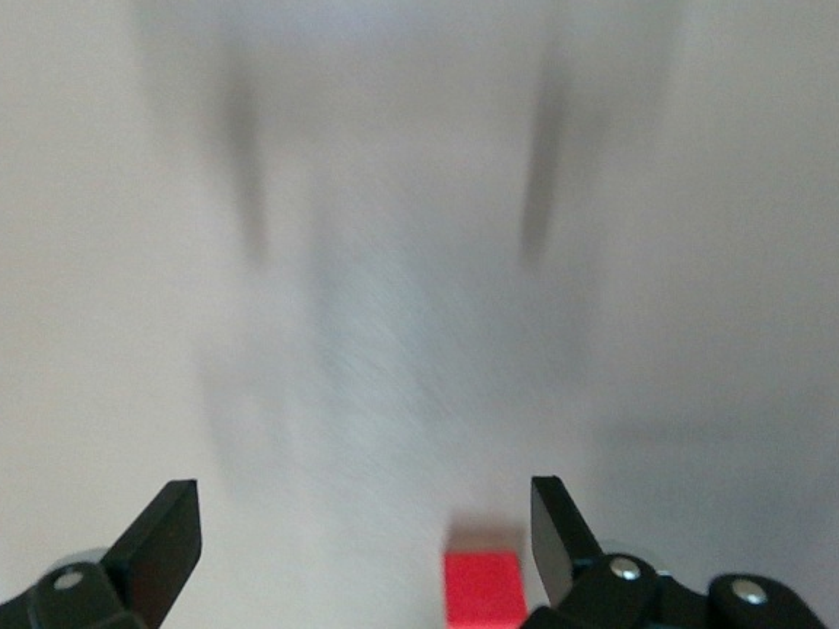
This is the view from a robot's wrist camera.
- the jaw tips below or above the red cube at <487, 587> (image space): above
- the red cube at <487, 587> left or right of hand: right
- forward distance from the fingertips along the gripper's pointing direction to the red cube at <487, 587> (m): 0.100
